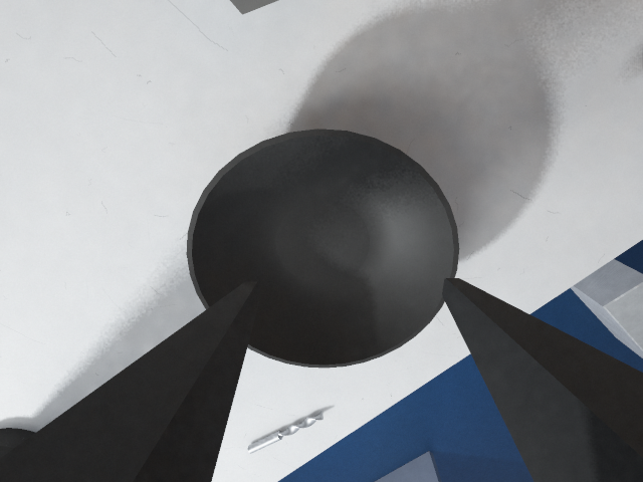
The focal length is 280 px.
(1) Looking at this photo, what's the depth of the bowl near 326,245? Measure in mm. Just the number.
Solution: 200
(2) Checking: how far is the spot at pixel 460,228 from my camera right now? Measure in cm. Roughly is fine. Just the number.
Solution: 20
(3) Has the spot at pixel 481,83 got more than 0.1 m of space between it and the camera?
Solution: Yes.
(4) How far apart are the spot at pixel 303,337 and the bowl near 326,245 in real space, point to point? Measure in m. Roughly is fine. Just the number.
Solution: 0.07
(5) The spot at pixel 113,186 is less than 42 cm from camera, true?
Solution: Yes.
